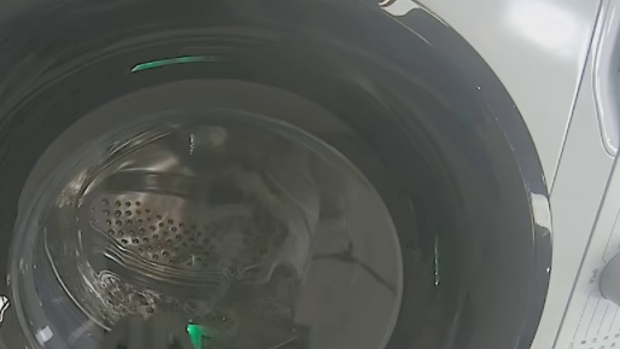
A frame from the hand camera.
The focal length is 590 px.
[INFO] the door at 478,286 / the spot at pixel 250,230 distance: 6 in.
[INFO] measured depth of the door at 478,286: 17 in.
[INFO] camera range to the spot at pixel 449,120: 15 in.
